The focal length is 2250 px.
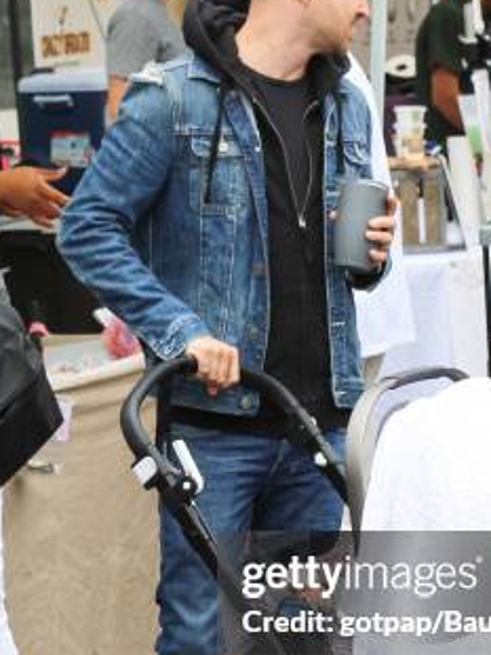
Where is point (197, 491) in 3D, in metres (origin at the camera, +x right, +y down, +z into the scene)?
(-0.08, 0.27, 3.70)

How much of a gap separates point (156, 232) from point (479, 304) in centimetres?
324

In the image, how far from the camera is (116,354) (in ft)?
18.2

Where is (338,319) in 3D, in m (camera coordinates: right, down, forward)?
(0.17, -0.02, 4.15)

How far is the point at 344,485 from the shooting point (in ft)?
12.5

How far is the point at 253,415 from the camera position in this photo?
4.02 metres

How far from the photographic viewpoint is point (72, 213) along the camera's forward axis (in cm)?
405

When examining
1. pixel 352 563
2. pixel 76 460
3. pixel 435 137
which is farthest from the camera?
pixel 435 137

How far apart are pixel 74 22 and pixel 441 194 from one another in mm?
6291

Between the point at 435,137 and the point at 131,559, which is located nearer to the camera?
the point at 131,559

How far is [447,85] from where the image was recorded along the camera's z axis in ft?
33.1

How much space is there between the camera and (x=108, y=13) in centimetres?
1369

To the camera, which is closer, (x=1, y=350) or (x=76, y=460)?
(x=1, y=350)

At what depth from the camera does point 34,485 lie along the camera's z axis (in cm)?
504

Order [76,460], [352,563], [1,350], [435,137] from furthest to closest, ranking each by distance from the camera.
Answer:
1. [435,137]
2. [76,460]
3. [1,350]
4. [352,563]

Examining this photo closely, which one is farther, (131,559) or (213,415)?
(131,559)

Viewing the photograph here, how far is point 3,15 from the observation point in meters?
25.6

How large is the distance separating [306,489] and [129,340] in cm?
149

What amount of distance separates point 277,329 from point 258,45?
0.52 meters

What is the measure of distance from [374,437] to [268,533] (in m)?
0.52

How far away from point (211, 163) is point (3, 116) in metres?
16.5

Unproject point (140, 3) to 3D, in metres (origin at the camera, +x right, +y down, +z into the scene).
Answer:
(-0.35, -1.07, 7.45)

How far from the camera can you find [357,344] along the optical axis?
4206 millimetres
